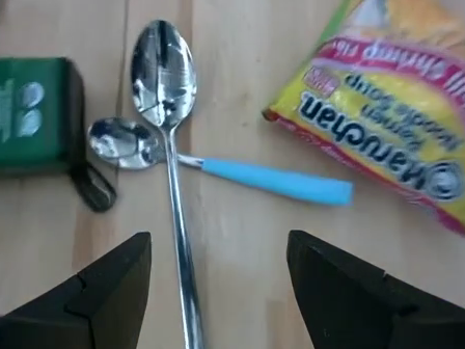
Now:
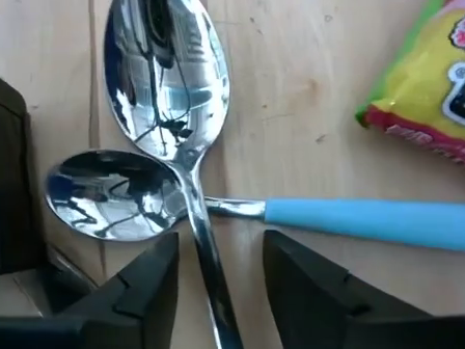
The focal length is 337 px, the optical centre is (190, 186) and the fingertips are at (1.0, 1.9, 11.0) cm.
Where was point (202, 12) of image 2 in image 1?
[187, 52]
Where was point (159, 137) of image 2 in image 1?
[156, 111]
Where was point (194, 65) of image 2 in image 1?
[179, 76]
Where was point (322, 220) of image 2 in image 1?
[232, 173]
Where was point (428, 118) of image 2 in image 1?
[292, 116]
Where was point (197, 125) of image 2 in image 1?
[177, 107]
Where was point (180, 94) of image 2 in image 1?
[169, 89]
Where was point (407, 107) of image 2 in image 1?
[283, 109]
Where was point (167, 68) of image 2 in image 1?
[165, 74]
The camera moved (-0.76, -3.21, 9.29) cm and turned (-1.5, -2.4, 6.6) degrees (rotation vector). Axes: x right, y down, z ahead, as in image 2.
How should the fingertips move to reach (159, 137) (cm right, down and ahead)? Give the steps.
In image 1: (156, 111)
Lens distortion: small
Corrected for the turn = (156, 111) rotated by (1.5, 2.4, -6.6) degrees = (161, 106)
Parallax in y = 106 - 137 = -31 px
Pixels from centre = 106 - 186 = -80 px
Depth = (focal length * move down - pixels from centre * move ahead) / parallax = (337 * (-3.21) - (-80) * 9.29) / (-31) = (-1081.77 - (-743.2)) / (-31) = -338.57 / (-31) = 10.9 cm
Right of the camera = (x - centre x) * depth / focal length = (159 - 190) * 10.9 / 337 = -1.0 cm
Down from the camera = (y - centre y) * depth / focal length = (137 - 186) * 10.9 / 337 = -1.6 cm
Offset = (right, down, depth) - fingertips = (-1.0, -1.6, 10.9) - (1.0, 1.9, 11.0) = (-2.0, -3.5, -0.1) cm
Is that point where the fingertips would close? no
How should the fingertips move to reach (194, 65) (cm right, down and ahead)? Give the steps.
In image 1: (179, 76)
Lens distortion: small
Corrected for the turn = (179, 76) rotated by (1.5, 2.4, -6.6) degrees = (180, 68)
Parallax in x = 180 - 194 = -14 px
Pixels from centre = 180 - 190 = -10 px
Depth = (focal length * move right - pixels from centre * move ahead) / parallax = (337 * (-0.76) - (-10) * 9.29) / (-14) = (-256.12 - (-92.9)) / (-14) = -163.22 / (-14) = 11.7 cm
Right of the camera = (x - centre x) * depth / focal length = (194 - 190) * 11.7 / 337 = 0.1 cm
Down from the camera = (y - centre y) * depth / focal length = (65 - 186) * 11.7 / 337 = -4.2 cm
Offset = (right, down, depth) - fingertips = (0.1, -4.2, 11.7) - (1.0, 1.9, 11.0) = (-0.9, -6.1, 0.7) cm
Is that point where the fingertips would close? no
